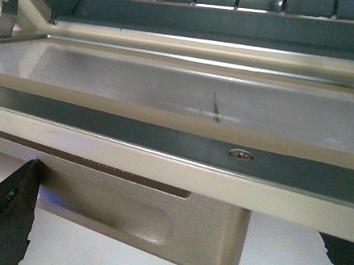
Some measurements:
Measured sideways from the fingers, the position of the pale handle located at [84, 190] is twenty-five millimetres to the left.
In gripper coordinates, the vertical delta from the gripper's pointing axis to the pale handle located at [84, 190] is two millimetres down.
